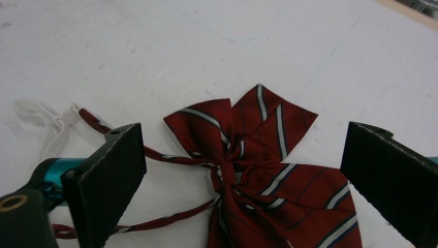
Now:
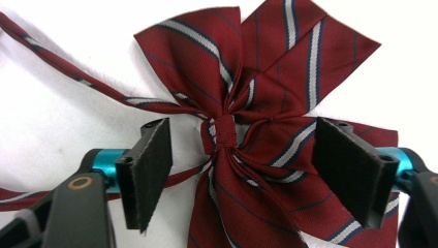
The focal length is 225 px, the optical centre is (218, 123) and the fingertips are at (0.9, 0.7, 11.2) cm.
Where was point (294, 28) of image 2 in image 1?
[265, 108]
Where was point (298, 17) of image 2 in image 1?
[266, 102]
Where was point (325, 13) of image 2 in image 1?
[283, 99]
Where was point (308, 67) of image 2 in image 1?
[277, 131]
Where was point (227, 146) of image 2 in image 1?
[230, 183]
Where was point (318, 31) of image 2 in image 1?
[280, 109]
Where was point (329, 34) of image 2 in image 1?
[286, 111]
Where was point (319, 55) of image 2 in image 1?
[283, 123]
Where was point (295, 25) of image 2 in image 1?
[265, 107]
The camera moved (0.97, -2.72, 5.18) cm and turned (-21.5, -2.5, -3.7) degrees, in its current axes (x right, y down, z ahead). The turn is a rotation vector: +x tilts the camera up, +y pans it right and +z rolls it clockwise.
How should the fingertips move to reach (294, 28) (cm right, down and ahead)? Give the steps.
Same point in image 1: (265, 108)
Lens distortion: small
Without the rotation = (265, 108) rotated by (21.5, 2.5, 3.7) degrees = (285, 20)
Shift in x = 285 - 294 = -9 px, too small to triangulate
Depth: about 11.8 cm
Right of the camera = (x - centre x) * depth / focal length = (294 - 218) * 11.8 / 225 = 4.0 cm
Down from the camera = (y - centre y) * depth / focal length = (28 - 123) * 11.8 / 225 = -5.0 cm
Offset = (right, down, depth) - fingertips = (4.0, -5.0, 11.8) - (0.9, 0.7, 11.2) = (3.1, -5.7, 0.6) cm
Between the fingers? no
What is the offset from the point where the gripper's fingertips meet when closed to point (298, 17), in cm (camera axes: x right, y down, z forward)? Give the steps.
Same point in image 1: (266, 102)
Lens distortion: small
Without the rotation = (266, 102) rotated by (21.5, 2.5, 3.7) degrees = (287, 13)
Shift in x = 287 - 298 = -11 px
Pixels from centre = 287 - 218 = 69 px
Depth = (focal length * move right - pixels from centre * move ahead) / shift = (225 * 0.97 - 69 * 5.18) / (-11) = (218.25 - 357.42) / (-11) = -139.17 / (-11) = 12.7 cm
Right of the camera = (x - centre x) * depth / focal length = (298 - 218) * 12.7 / 225 = 4.5 cm
Down from the camera = (y - centre y) * depth / focal length = (17 - 123) * 12.7 / 225 = -6.0 cm
Offset = (right, down, depth) - fingertips = (4.5, -6.0, 12.7) - (0.9, 0.7, 11.2) = (3.6, -6.7, 1.5) cm
Between the fingers? no
